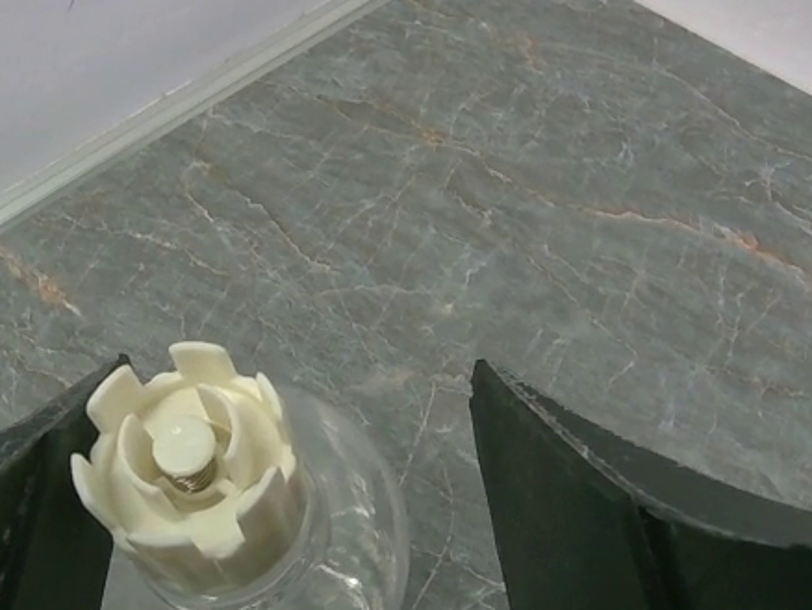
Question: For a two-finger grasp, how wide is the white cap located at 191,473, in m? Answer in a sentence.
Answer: I'd estimate 0.041 metres.

